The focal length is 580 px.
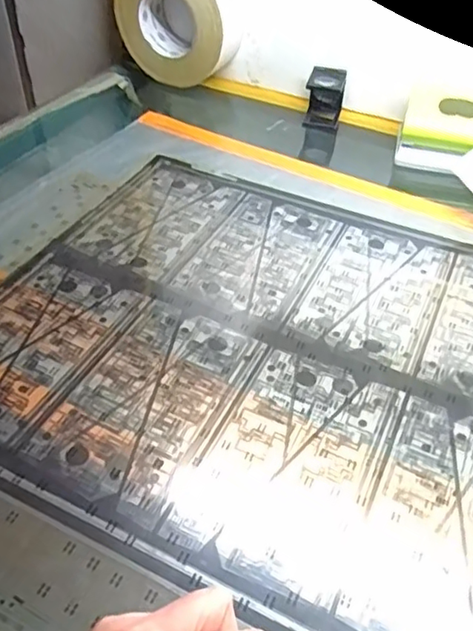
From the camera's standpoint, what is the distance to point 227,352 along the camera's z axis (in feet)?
1.311

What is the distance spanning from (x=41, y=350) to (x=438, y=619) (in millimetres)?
284

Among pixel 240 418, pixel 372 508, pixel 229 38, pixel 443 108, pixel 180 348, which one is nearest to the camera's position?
pixel 372 508

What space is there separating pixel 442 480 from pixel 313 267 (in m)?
0.201

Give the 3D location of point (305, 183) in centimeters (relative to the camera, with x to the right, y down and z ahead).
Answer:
(6.9, -13.2, 57.7)

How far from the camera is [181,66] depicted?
69.8 cm

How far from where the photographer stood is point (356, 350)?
40.6 cm

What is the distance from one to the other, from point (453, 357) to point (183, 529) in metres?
0.221

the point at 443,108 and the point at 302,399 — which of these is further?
the point at 443,108

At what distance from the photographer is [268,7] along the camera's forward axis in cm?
68.6

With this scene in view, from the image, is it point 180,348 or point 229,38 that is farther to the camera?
point 229,38

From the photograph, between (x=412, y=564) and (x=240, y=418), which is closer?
(x=412, y=564)

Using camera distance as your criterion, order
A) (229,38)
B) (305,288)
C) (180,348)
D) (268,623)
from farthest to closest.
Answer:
(229,38) > (305,288) > (180,348) > (268,623)

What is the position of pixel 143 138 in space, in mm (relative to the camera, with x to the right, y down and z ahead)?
(-99, -189, 618)

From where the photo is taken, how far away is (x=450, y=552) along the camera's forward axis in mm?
302

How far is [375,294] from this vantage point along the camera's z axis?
45.1 centimetres

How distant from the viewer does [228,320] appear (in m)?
0.422

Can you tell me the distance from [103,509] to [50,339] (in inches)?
5.40

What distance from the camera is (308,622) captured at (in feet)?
0.903

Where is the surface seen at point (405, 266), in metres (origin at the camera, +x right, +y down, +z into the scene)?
(0.140, -0.040, 0.477)

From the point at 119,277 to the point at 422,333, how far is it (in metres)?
0.233

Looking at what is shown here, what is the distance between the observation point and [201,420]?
358 mm

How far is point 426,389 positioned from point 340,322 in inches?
3.09
